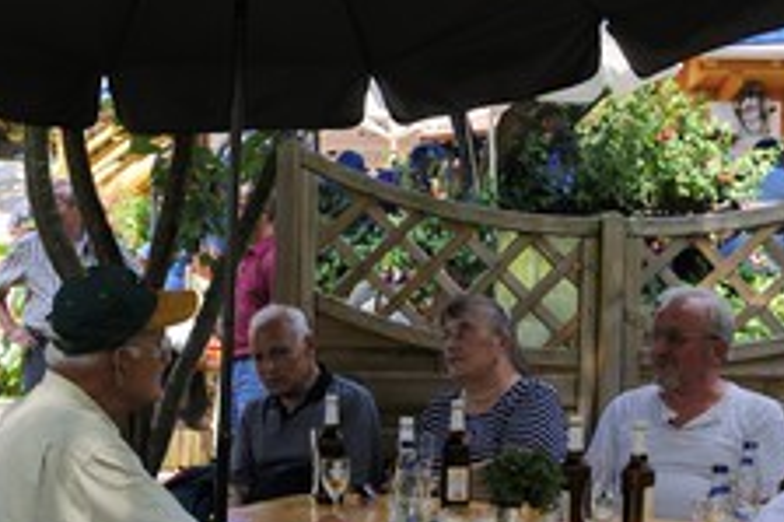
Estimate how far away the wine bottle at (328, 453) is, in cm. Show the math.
Opposite edges: (331, 387), (333, 505)
Actual size ≈ 28.5 cm
Apparent size = sqrt((333 - 331)^2 + (505 - 387)^2) = 118 px
Focal length ≈ 1550 px
Distance from the camera = focal length * actual size / apparent size = 1550 * 28.5 / 118 = 374.4 cm
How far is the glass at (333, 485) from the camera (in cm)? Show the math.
Opposite edges: (334, 457), (335, 508)
Actual size ≈ 11.3 cm
Apparent size = sqrt((335 - 334)^2 + (508 - 457)^2) = 51 px
Distance from the camera = focal length * actual size / apparent size = 1550 * 11.3 / 51 = 343.4 cm
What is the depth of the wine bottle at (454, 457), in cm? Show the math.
Opposite edges: (456, 397), (456, 506)
Actual size ≈ 27.0 cm
Apparent size = 506 - 397 = 109 px
Distance from the camera = focal length * actual size / apparent size = 1550 * 27.0 / 109 = 383.9 cm
